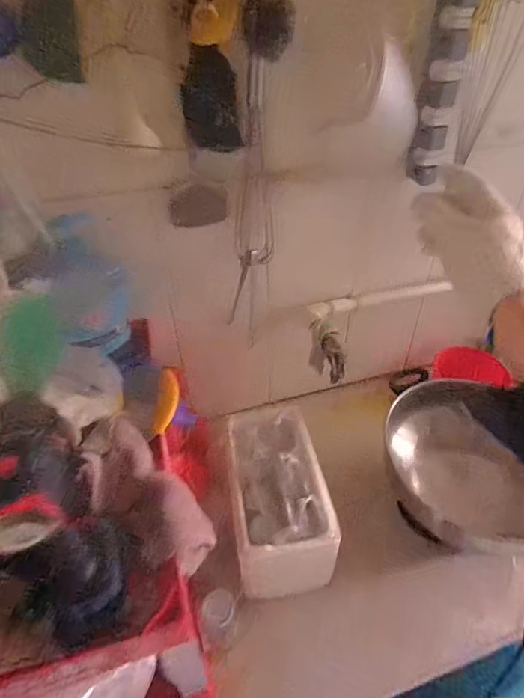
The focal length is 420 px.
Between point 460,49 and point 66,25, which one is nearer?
point 66,25

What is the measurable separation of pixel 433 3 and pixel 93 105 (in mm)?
534

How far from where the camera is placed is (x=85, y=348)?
662 millimetres

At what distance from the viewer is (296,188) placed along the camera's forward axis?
75.4cm

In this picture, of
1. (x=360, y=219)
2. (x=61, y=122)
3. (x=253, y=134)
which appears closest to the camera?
(x=61, y=122)

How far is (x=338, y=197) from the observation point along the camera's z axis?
0.789 metres

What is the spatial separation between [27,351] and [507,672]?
1197 millimetres

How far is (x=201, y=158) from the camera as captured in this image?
26.21 inches

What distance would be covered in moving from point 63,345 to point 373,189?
0.603m

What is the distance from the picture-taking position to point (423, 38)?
2.024ft

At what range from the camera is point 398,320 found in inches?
41.64

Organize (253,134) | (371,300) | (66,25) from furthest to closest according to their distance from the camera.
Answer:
(371,300) > (253,134) > (66,25)

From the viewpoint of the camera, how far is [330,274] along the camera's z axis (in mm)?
931

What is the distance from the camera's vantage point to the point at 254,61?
57.2cm

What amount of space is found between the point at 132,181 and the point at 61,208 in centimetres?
11.8

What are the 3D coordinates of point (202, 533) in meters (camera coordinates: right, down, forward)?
(-0.071, 0.224, 0.533)

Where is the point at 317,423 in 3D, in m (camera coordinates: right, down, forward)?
(0.146, 0.189, 1.093)

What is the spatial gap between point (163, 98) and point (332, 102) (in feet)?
0.870

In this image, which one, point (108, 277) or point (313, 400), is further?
point (313, 400)

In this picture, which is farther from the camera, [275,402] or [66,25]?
[275,402]

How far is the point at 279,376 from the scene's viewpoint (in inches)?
43.15

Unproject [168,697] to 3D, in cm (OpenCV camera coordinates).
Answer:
(-13.3, 50.1, 65.0)

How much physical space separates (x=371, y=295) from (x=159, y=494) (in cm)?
61.8
